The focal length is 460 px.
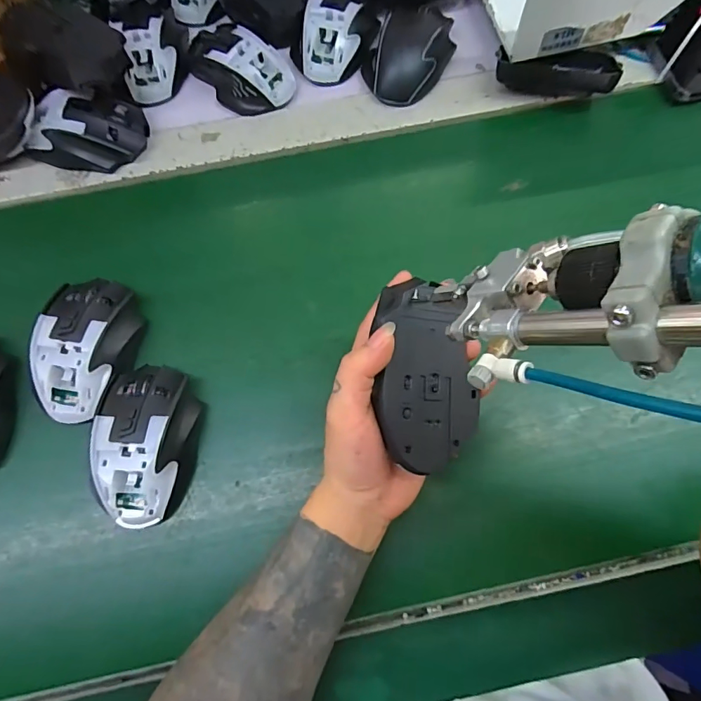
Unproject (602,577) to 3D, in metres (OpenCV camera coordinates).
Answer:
(0.180, 0.162, 0.329)

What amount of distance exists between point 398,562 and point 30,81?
21.01 inches

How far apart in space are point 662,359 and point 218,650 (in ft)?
0.880

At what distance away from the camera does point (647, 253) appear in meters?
0.140

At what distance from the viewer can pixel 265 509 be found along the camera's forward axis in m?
0.348

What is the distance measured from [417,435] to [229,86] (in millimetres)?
384

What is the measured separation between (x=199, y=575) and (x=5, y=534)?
0.155 m

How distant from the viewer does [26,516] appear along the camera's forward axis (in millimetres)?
353

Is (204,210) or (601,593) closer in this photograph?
(601,593)

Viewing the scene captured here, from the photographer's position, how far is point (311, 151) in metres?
0.444

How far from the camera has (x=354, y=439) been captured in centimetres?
25.9

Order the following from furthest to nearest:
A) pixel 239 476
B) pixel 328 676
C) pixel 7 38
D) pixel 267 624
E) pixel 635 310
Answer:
1. pixel 7 38
2. pixel 239 476
3. pixel 328 676
4. pixel 267 624
5. pixel 635 310

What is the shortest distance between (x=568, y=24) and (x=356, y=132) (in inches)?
8.23

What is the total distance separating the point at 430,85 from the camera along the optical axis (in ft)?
1.487

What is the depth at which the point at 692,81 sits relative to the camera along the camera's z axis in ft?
1.685

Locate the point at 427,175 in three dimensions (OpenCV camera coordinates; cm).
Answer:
(7.8, -17.8, 46.9)

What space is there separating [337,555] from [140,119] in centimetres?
42.4

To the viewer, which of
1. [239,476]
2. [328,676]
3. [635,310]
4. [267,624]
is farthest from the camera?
[239,476]

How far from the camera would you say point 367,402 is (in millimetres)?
261

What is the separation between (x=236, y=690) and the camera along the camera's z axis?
0.251 meters

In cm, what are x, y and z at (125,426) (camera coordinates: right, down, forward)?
(-16.1, 5.4, 33.0)

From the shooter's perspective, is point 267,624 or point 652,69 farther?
point 652,69

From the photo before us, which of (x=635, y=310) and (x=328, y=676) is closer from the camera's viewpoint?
(x=635, y=310)
